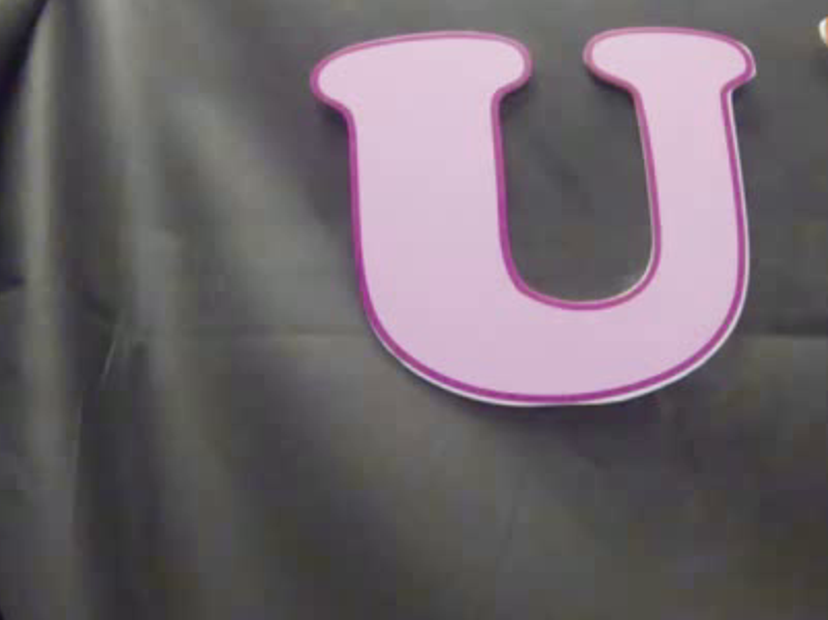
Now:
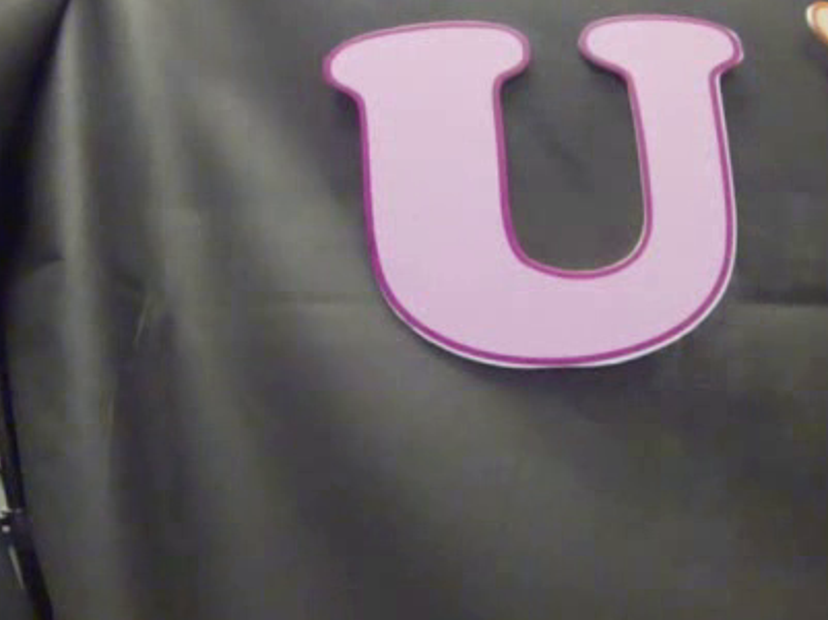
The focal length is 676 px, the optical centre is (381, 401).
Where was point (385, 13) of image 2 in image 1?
[377, 22]
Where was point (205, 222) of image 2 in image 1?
[181, 243]
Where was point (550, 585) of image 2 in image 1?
out of view
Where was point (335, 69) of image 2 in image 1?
[323, 81]
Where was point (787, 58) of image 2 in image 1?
[800, 74]
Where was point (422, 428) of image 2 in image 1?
[410, 468]
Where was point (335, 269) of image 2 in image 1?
[320, 297]
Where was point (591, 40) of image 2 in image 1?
[597, 53]
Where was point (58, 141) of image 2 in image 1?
[26, 155]
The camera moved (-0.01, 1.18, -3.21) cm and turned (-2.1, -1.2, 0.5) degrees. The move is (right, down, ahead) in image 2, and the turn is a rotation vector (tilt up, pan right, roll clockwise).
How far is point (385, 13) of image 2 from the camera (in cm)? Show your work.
Match in image 1: (377, 22)
Lens distortion: too large to triangulate
Estimated depth ≈ 43.8 cm
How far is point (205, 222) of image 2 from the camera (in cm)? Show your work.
Match in image 1: (181, 243)
Lens distortion: too large to triangulate
Estimated depth ≈ 46.5 cm
